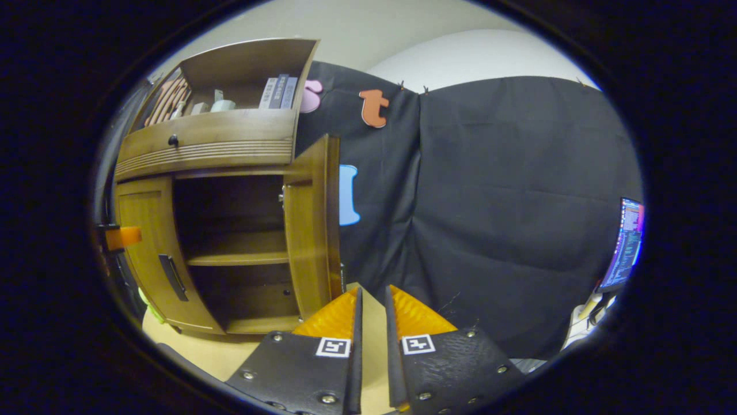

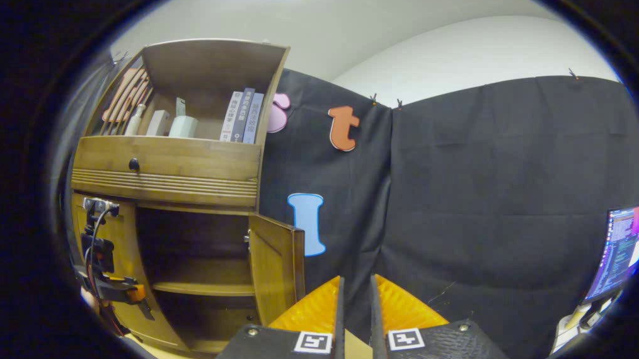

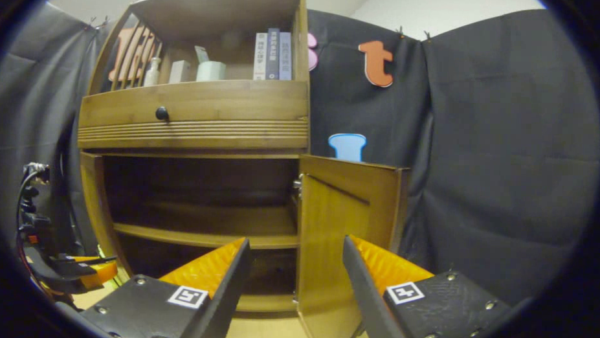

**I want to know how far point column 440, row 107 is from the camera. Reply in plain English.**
The depth is 804 mm.

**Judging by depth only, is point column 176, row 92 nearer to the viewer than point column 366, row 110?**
yes

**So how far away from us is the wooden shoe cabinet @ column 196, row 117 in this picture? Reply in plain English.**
Estimated at 327 mm.

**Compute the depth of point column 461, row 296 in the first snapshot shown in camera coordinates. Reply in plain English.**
Close to 716 mm.

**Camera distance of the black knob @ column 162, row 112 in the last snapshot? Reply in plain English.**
Looks like 295 mm.

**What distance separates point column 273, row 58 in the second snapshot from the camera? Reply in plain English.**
Estimated at 560 mm.

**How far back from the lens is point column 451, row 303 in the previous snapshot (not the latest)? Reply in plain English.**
It's 541 mm away.

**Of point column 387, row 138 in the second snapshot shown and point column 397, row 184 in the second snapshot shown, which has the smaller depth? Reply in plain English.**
Should be point column 397, row 184 in the second snapshot shown.

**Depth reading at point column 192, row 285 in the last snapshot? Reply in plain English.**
That's 78 mm.

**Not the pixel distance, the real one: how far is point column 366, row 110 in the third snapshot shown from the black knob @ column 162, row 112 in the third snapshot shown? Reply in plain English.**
About 809 mm apart.

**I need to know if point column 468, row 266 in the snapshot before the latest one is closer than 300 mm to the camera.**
no

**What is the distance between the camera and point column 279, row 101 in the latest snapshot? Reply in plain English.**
350 mm from the camera.

